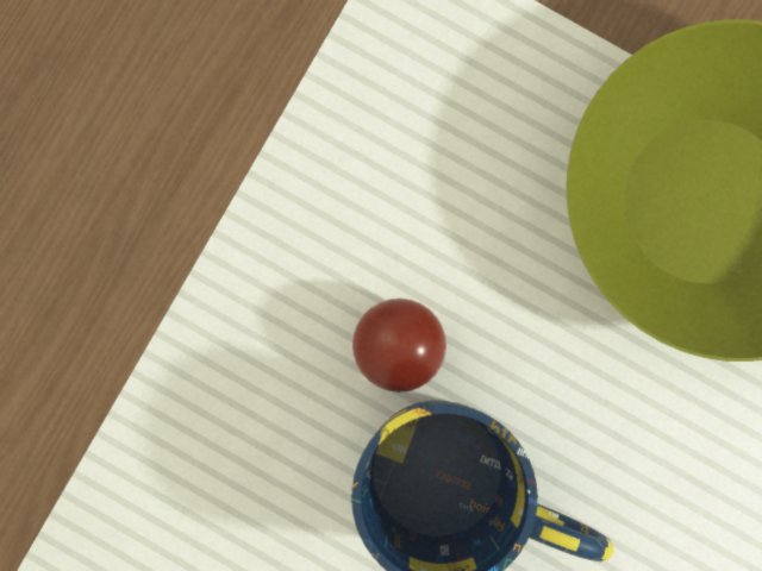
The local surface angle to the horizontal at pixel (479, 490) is 0 deg.
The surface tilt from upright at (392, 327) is 66 deg.
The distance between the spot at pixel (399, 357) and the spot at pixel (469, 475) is 7.7cm.
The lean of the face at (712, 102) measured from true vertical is 43 deg.
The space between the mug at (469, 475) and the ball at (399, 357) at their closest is 0.6cm.
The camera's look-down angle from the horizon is 88 deg.
